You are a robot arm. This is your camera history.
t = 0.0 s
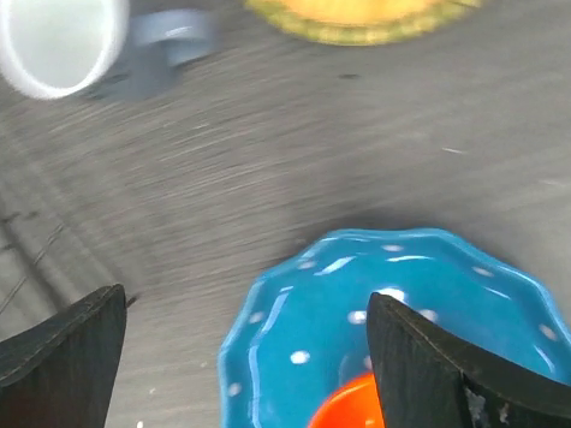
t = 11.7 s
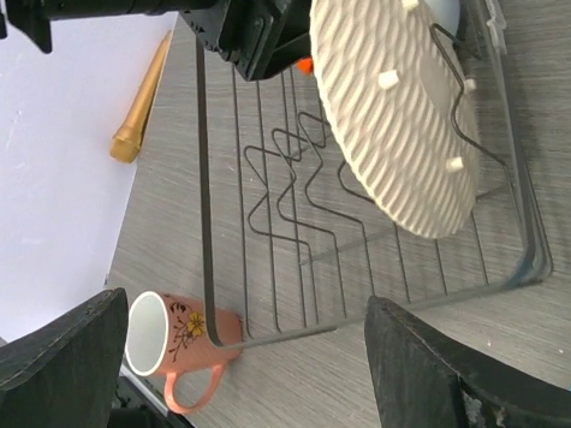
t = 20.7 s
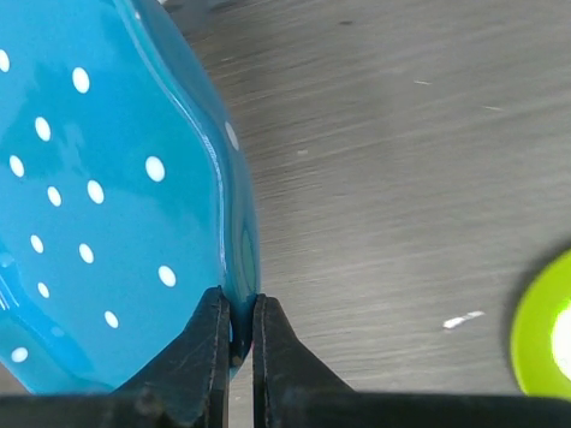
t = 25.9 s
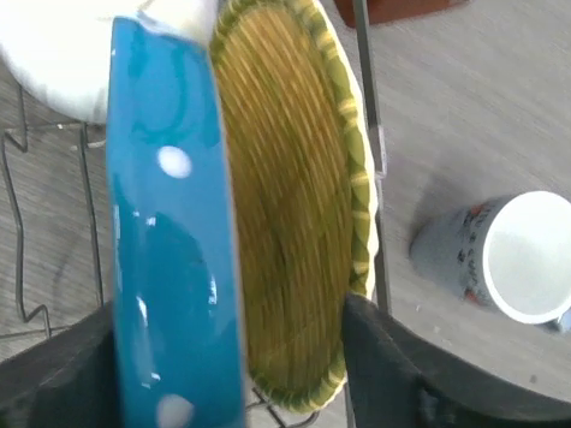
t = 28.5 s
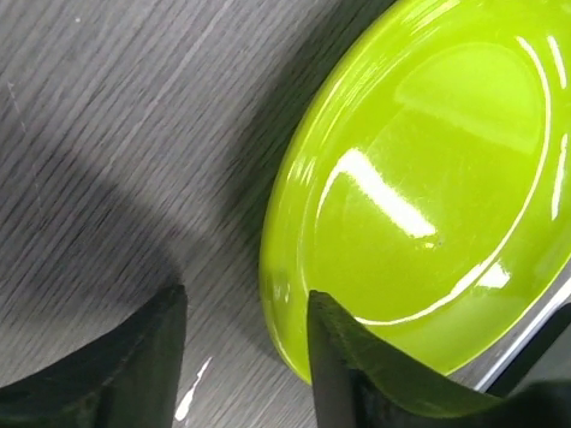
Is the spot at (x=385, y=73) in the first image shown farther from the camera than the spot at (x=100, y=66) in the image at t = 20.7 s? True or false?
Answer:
True.
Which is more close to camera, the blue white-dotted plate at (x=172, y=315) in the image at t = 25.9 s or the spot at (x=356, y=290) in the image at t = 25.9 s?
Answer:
blue white-dotted plate at (x=172, y=315) in the image at t = 25.9 s
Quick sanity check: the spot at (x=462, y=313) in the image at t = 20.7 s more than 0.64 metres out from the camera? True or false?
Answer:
False.
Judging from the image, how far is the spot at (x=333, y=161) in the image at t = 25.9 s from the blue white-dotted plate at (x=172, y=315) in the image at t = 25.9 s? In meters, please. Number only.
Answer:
0.092
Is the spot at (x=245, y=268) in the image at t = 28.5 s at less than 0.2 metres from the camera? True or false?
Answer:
True.
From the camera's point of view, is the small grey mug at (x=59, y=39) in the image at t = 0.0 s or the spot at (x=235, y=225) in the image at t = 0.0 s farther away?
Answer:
spot at (x=235, y=225) in the image at t = 0.0 s
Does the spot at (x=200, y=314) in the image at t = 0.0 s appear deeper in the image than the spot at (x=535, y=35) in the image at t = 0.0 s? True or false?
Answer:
True.
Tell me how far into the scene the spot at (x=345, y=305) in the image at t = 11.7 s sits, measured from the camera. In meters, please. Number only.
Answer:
0.455
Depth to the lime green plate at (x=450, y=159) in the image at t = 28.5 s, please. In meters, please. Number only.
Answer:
0.179
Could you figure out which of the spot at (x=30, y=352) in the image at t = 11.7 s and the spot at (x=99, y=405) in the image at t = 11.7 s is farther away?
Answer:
spot at (x=99, y=405) in the image at t = 11.7 s
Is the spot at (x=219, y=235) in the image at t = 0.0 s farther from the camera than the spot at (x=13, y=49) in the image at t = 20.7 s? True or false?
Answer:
True.
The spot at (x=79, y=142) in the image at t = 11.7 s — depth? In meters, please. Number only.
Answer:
0.820
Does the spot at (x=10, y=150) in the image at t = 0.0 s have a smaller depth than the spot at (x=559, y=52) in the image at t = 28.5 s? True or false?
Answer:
False.
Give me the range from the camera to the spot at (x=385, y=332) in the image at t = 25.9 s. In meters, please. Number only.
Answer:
0.110
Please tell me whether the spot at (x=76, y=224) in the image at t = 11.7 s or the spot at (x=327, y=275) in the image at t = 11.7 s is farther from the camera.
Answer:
spot at (x=76, y=224) in the image at t = 11.7 s
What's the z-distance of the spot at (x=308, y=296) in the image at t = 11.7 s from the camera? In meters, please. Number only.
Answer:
0.490
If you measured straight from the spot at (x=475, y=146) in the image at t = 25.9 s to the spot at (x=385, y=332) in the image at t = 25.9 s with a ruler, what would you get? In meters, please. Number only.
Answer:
0.298
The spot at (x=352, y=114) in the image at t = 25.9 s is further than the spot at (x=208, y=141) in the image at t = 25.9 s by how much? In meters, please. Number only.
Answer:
0.041
